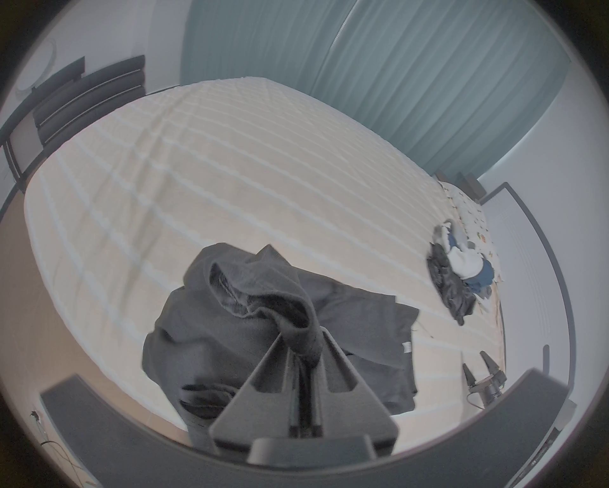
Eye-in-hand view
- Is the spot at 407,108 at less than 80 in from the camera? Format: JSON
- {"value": true}
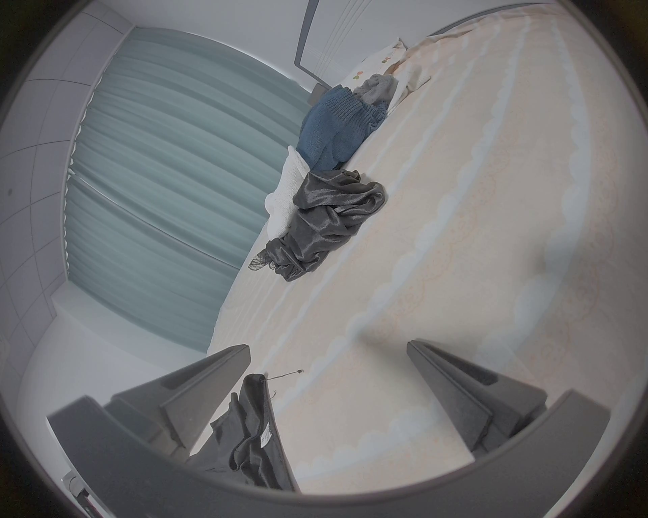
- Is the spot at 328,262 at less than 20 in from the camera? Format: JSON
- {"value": true}
